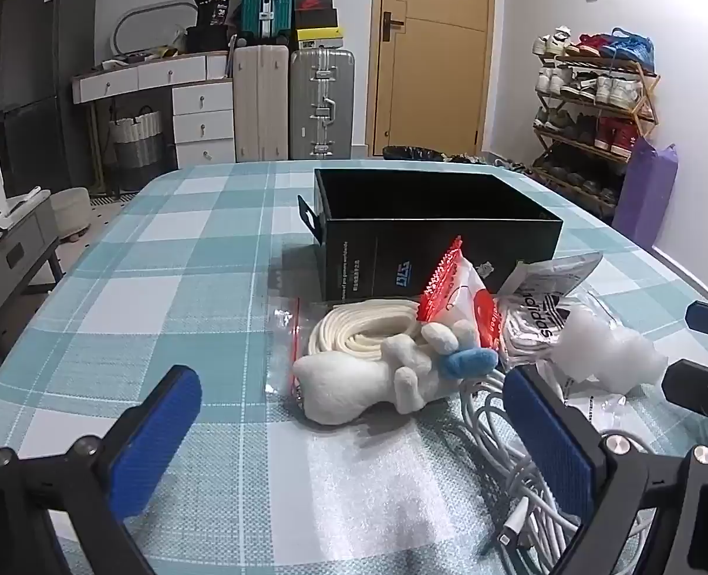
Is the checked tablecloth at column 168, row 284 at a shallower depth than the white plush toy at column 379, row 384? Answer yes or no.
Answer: No
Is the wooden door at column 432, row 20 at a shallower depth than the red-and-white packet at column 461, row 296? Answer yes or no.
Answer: No
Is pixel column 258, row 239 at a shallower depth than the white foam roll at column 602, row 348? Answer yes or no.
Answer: No
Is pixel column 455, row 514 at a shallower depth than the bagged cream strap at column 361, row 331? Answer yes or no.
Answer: Yes
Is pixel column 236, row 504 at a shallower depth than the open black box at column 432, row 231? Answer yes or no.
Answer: Yes
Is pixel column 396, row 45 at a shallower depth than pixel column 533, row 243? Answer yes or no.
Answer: No
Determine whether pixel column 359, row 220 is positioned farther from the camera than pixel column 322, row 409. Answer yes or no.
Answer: Yes
